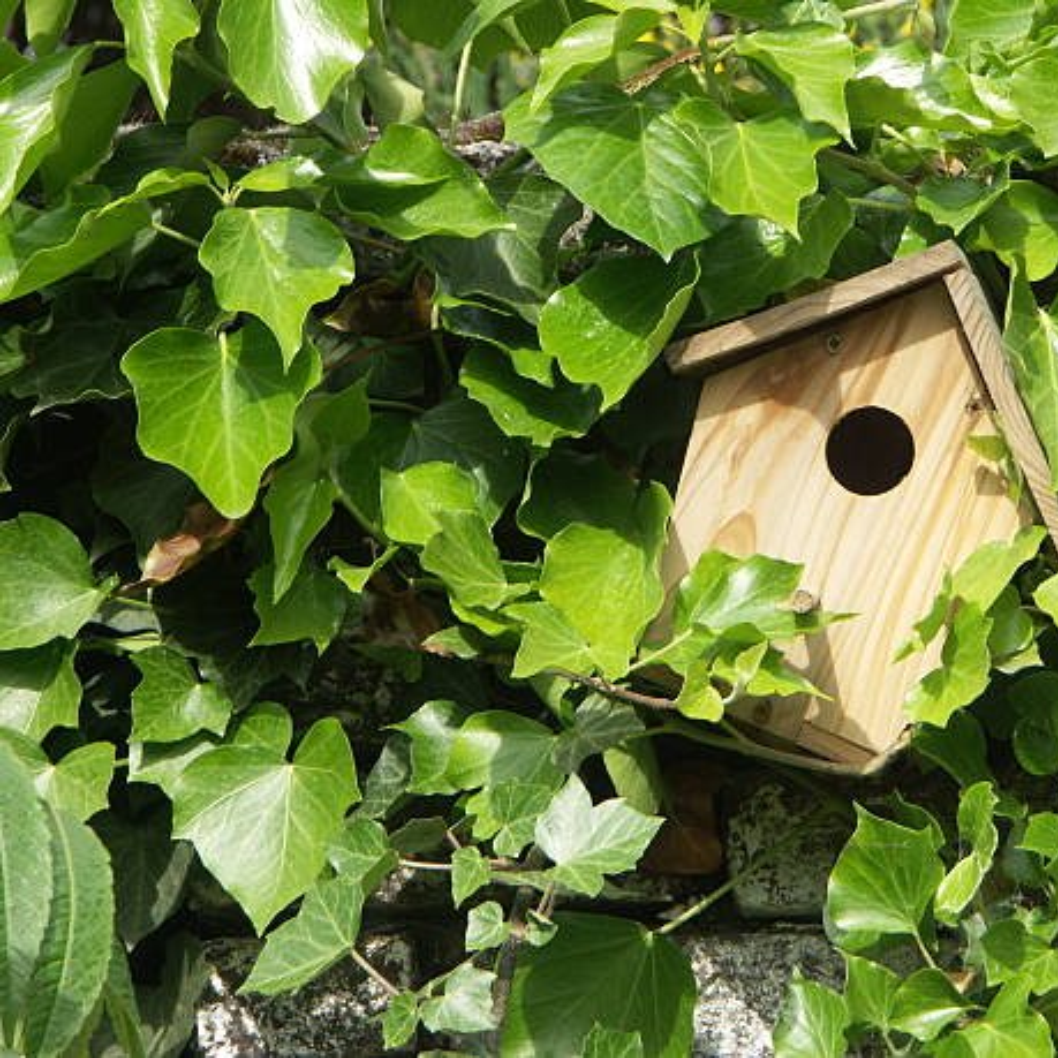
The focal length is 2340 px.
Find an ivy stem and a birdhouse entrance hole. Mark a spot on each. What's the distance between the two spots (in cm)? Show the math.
Ivy stem: at (745, 872), depth ≈ 88.3 cm
Birdhouse entrance hole: at (870, 450), depth ≈ 93.1 cm
Offset across the image ≈ 16.9 cm
Depth offset = 93.1 - 88.3 = 4.8 cm
Distance = √(offset across the image² + depth offset²) = √(16.9² + 4.8²) = 17.6 cm
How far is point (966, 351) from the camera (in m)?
0.81
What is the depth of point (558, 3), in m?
0.87
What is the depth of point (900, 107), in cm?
81.5
